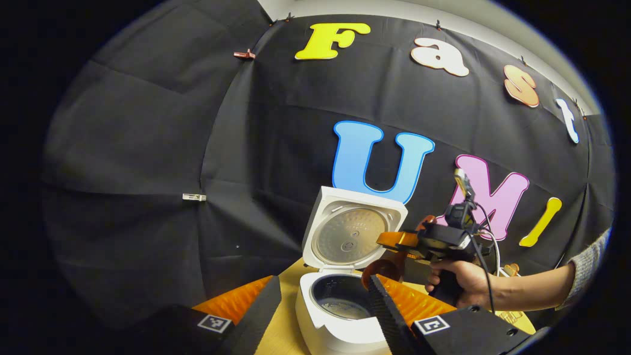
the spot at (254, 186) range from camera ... 77 cm
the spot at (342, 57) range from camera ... 61 cm
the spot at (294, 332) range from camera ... 31 cm
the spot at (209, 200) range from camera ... 68 cm
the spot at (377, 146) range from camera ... 59 cm
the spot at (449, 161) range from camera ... 51 cm
